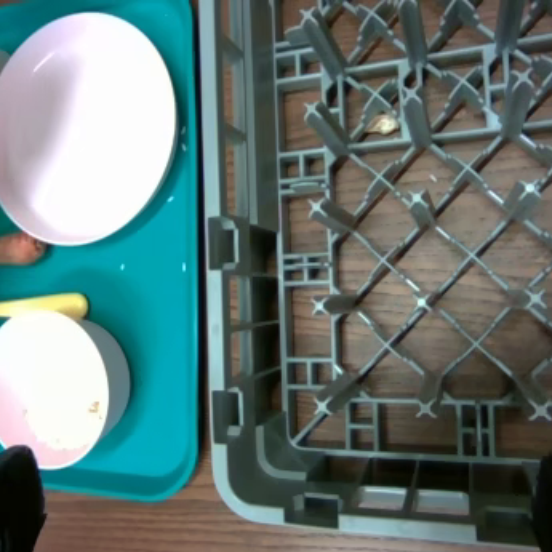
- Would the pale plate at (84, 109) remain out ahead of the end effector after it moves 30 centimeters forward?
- yep
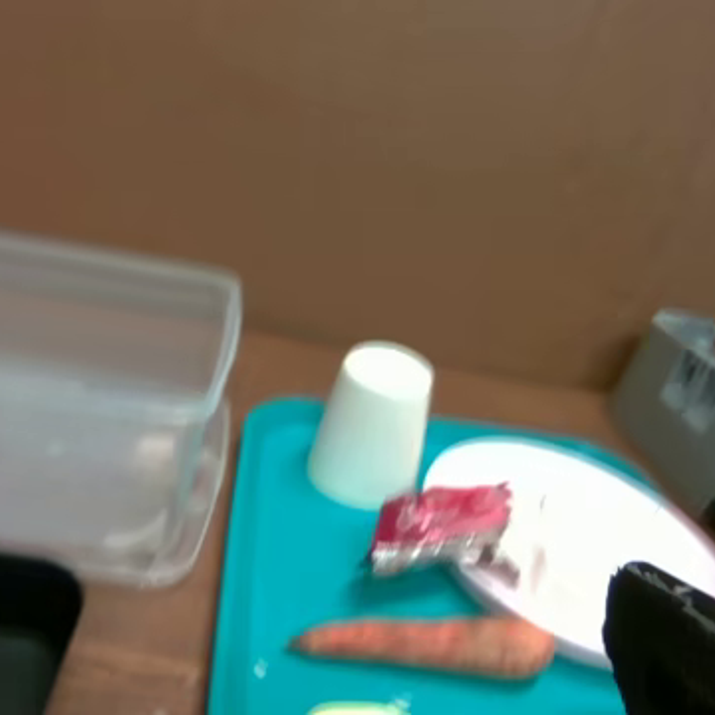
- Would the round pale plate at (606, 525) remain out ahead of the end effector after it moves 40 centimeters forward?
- nope
